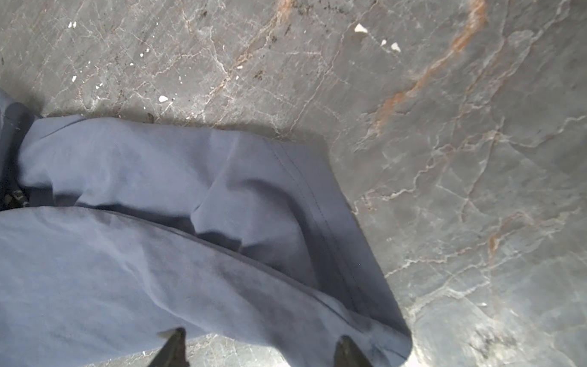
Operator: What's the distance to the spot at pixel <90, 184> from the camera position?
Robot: about 23.1 cm
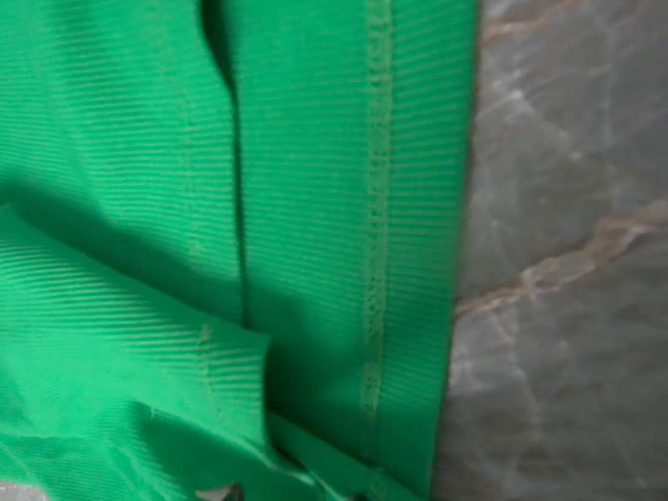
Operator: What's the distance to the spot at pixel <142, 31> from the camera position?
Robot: about 8.5 cm
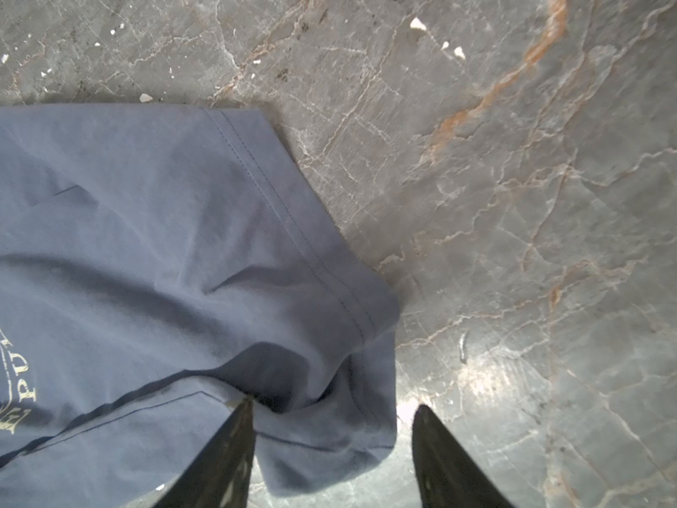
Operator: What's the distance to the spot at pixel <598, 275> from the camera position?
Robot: about 12.7 cm
